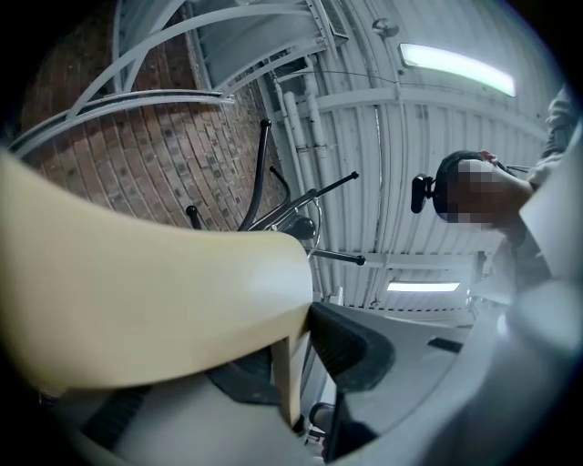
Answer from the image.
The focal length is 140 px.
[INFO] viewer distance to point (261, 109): 94 centimeters.
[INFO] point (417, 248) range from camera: 161 centimeters.
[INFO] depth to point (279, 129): 121 centimeters.
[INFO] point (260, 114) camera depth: 94 centimeters.
